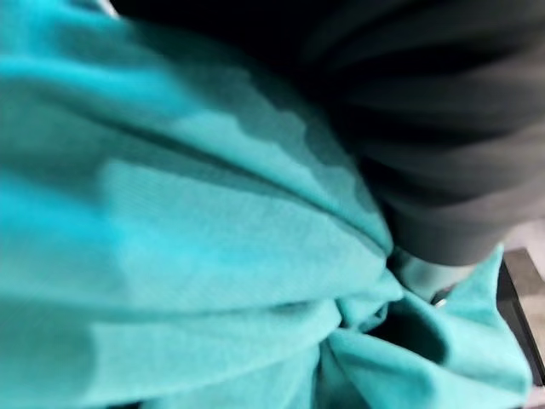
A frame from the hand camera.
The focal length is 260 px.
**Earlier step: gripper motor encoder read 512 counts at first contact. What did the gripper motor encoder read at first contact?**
It read 512 counts.

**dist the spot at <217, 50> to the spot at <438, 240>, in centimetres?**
7.8

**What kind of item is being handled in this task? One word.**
Cloth

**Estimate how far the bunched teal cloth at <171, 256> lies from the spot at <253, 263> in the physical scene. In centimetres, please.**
1.8

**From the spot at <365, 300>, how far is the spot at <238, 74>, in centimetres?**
6.8

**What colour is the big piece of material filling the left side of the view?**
It's teal.

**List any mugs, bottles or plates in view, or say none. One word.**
None

